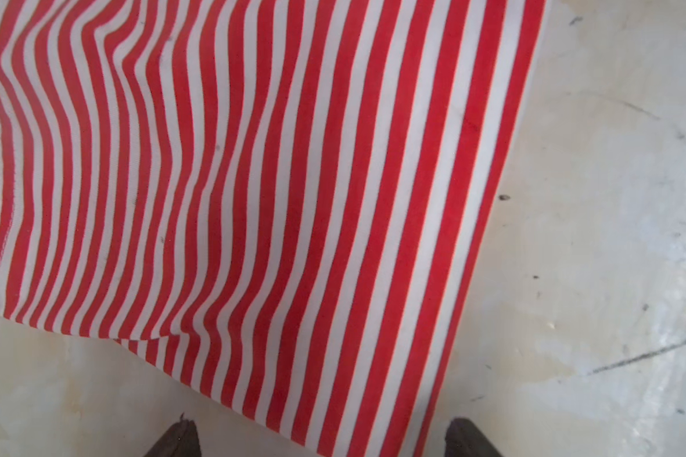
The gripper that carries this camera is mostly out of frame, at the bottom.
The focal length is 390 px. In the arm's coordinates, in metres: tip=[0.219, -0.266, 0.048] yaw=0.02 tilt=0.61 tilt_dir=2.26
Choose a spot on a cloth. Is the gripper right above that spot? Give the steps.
Cloth: at (243, 72)
Where the gripper would land: (351, 400)
Offset right in the picture ~ -0.036 m
Offset up in the picture ~ 0.101 m
Picture right, in the arm's axes = (cos(yaw), sin(yaw)) = (cos(0.02), sin(0.02)) = (1.000, 0.020)
Picture up, in the arm's axes = (-sin(yaw), cos(yaw)) = (-0.020, 1.000)
Move = offset right * picture right + offset up * picture up = -0.036 * (1.000, 0.020) + 0.101 * (-0.020, 1.000) = (-0.038, 0.100) m
Target = tip + move = (0.219, -0.266) + (-0.038, 0.100) = (0.181, -0.166) m
Length of the move = sqrt((-0.038)**2 + 0.100**2) = 0.107 m
Lined up (within 0.02 m)? 0.107 >= 0.02, so no
